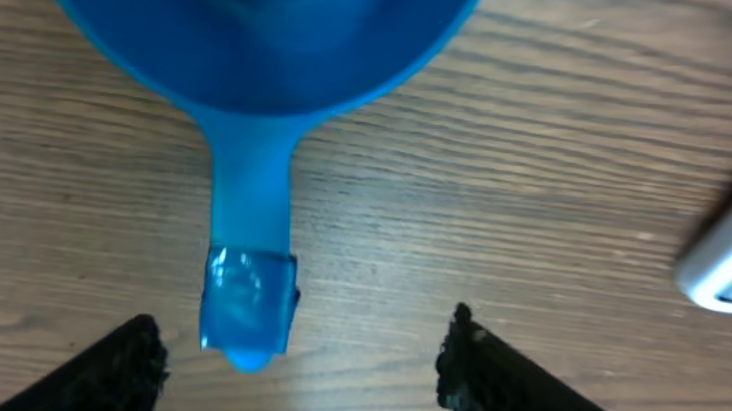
fingertips to the small blue scoop at (269, 30) along approach axis (meters): 0.058
sideways and up-down end effector shift to the small blue scoop at (269, 30) (meters): 0.011 left, 0.056 up
gripper tip distance to the scale at (720, 265) (meters): 0.151
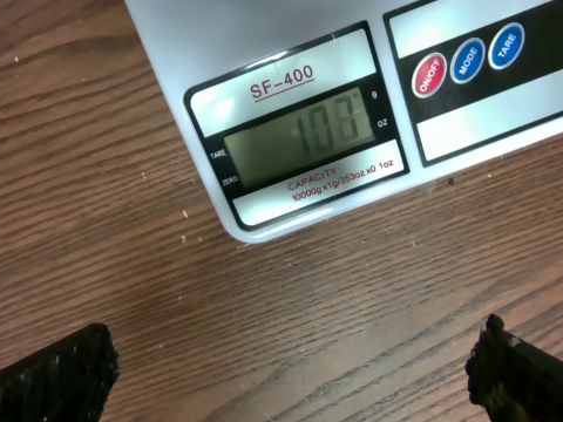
fingertips to the scale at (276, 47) along approach axis (meters): 0.070
sideways and up-down end effector shift to the scale (meters): 0.008 left, 0.066 up
gripper tip distance to the red button (meters): 0.102
